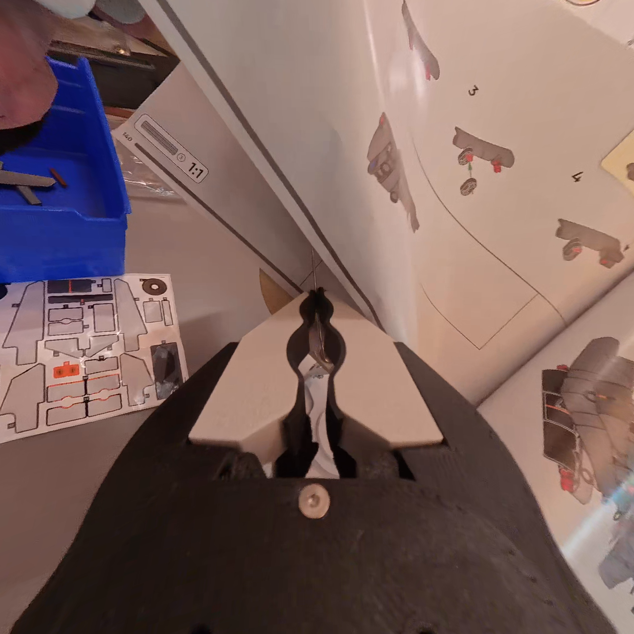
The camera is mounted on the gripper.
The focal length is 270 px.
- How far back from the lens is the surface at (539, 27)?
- 120 mm
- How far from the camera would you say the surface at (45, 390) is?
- 218 mm
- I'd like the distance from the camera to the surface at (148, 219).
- 338 mm
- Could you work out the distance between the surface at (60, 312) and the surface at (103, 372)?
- 72 mm
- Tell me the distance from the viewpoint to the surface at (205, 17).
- 67 mm
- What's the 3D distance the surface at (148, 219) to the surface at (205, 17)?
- 333 mm
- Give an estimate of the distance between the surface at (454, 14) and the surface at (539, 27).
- 38 mm
